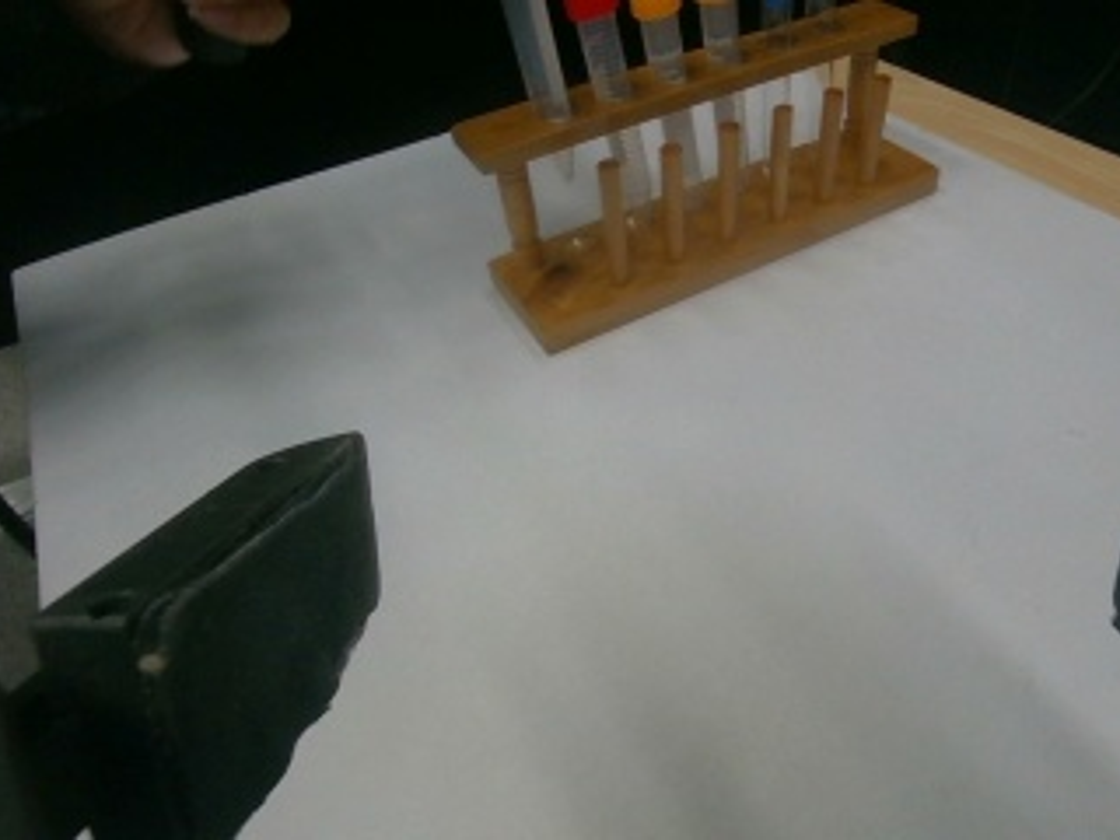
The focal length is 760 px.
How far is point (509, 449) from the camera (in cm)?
30.7
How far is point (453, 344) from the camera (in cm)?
35.5
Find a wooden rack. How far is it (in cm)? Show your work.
Location: (582, 278)
Edge pixels: (513, 234), (885, 122)
Apparent span = sqrt((885 - 513)^2 + (234 - 122)^2) = 388 px
Physical span: about 19.6 cm
Distance from the camera = focal length * physical span / apparent span = 760 * 19.6 / 388 = 38.4 cm
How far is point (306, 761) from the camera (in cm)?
22.3
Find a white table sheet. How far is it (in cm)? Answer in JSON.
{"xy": [754, 519], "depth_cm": 27.6}
